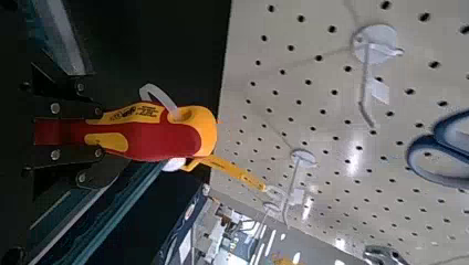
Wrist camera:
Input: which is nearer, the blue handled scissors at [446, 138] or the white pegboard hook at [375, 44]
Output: blue handled scissors
